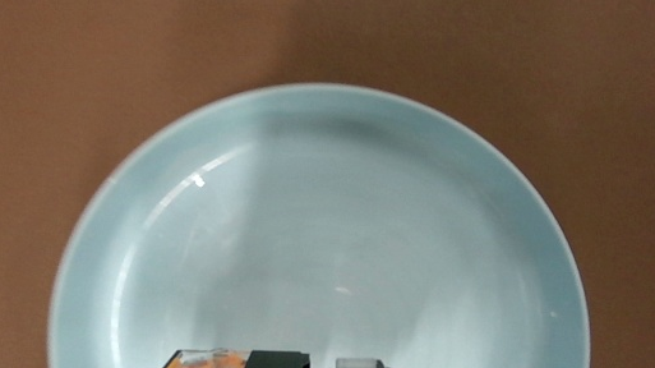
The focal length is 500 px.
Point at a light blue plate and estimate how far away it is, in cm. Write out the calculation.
Location: (331, 221)
Endpoints: (71, 242), (581, 287)
Apparent size = sqrt((581 - 71)^2 + (287 - 242)^2) = 512 px
Real size: about 17.1 cm
Depth = focal length * real size / apparent size = 500 * 17.1 / 512 = 16.7 cm
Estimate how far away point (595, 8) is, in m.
0.174
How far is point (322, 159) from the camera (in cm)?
17.8
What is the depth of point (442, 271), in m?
0.182
